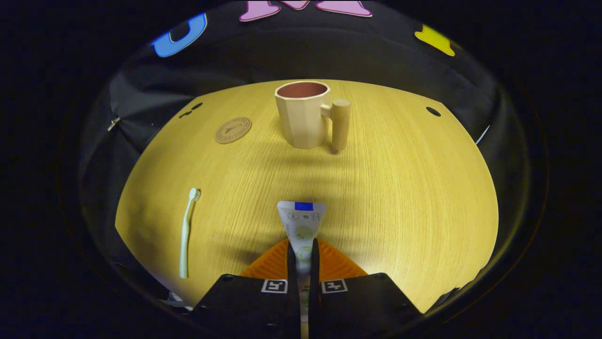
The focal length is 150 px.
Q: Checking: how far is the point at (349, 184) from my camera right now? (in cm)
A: 19.8 cm
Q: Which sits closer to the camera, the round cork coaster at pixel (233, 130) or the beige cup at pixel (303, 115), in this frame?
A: the beige cup
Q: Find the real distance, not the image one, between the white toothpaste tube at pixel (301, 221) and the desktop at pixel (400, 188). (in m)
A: 0.154 m
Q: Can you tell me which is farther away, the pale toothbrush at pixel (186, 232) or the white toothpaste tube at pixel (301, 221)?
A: the pale toothbrush
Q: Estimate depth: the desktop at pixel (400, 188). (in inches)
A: 7.3 in
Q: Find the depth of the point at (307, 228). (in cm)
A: 13.0 cm
